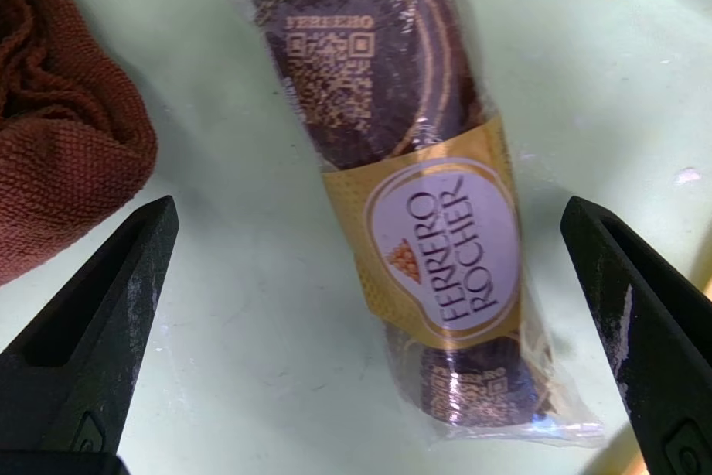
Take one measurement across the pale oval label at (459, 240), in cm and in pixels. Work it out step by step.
Actual span ~ 2.7 cm
Opposite edges: (395, 280), (512, 208)
Apparent span = sqrt((512 - 395)**2 + (280 - 208)**2) = 137 px
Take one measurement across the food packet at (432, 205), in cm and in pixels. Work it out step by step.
Actual span ~ 3.6 cm
Opposite edges: (350, 241), (510, 172)
Apparent span = sqrt((510 - 350)**2 + (241 - 172)**2) = 174 px
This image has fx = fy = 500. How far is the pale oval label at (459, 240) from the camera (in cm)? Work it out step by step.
Distance = focal length * actual span / apparent span = 500 * 2.7 / 137 = 9.9 cm
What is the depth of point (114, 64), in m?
0.12
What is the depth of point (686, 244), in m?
0.13
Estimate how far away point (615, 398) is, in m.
0.14
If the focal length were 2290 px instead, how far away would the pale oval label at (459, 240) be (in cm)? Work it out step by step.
Distance = focal length * actual span / apparent span = 2290 * 2.7 / 137 = 45.1 cm
